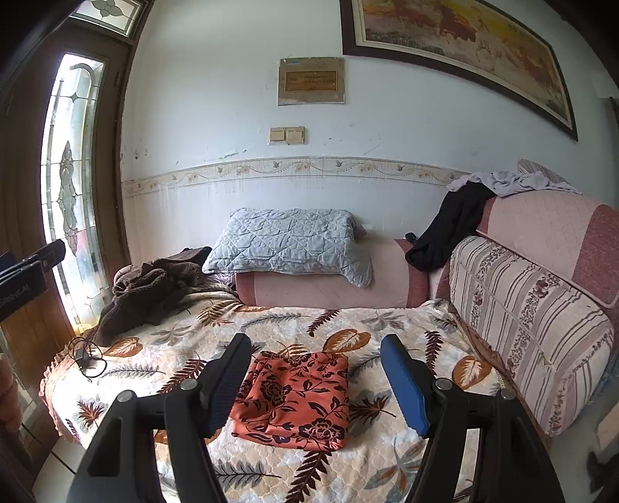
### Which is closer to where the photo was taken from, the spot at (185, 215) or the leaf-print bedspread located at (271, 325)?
leaf-print bedspread located at (271, 325)

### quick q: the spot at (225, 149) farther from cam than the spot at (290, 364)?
Yes

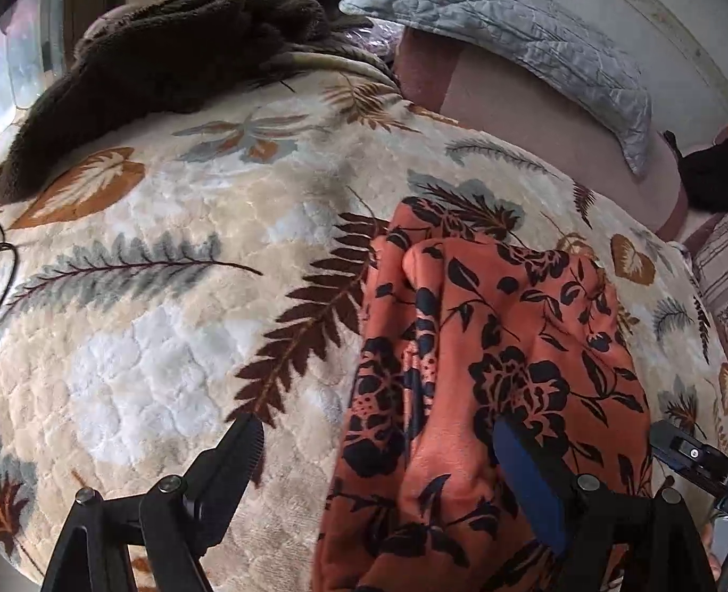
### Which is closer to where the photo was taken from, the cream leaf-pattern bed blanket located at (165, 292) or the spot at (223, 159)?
cream leaf-pattern bed blanket located at (165, 292)

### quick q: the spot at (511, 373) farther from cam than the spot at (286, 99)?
No

